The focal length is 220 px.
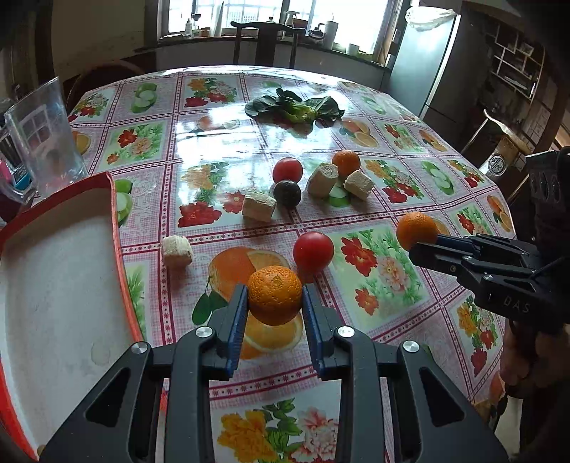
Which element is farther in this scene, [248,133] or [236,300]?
[248,133]

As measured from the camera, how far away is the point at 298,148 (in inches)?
11.28

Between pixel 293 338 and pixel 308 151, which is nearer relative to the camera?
pixel 293 338

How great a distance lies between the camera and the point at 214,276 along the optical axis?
163 millimetres

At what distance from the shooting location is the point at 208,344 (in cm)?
7.3

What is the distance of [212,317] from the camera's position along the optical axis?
0.299 feet

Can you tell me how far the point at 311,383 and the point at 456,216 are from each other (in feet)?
1.080

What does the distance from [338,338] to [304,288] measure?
0.043m

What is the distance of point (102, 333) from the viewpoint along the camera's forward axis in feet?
0.375

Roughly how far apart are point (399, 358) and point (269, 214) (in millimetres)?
151

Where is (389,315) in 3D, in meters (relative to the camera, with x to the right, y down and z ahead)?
(0.099, 0.070, 0.161)

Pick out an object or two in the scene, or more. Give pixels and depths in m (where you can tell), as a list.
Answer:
- table [355, 89]: 0.453 m
- clear glass pitcher [43, 139]
- red tray [113, 228]: 0.137 m
- dark chair [266, 41]

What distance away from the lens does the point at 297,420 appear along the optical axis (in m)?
0.106

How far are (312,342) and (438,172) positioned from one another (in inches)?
16.03

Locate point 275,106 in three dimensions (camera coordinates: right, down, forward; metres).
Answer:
(0.002, -0.208, 0.316)

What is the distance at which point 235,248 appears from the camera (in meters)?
0.181

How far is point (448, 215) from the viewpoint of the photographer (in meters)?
0.264

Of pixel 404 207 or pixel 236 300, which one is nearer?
pixel 236 300
